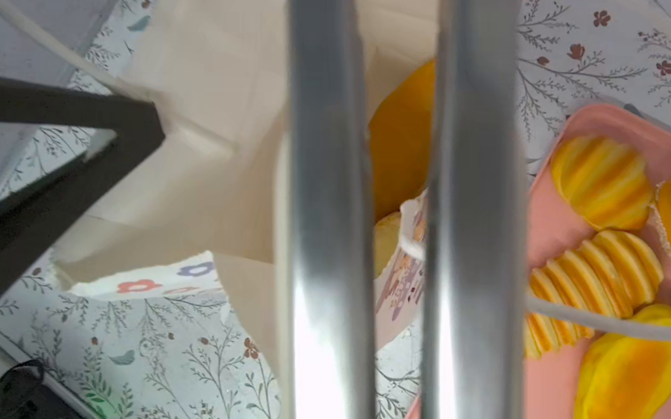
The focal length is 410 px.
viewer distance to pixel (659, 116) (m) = 0.34
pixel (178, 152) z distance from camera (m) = 0.20
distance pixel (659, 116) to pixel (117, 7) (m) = 0.60
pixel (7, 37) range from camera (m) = 0.54
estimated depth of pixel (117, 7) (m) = 0.54
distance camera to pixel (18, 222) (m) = 0.14
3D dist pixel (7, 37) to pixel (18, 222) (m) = 0.52
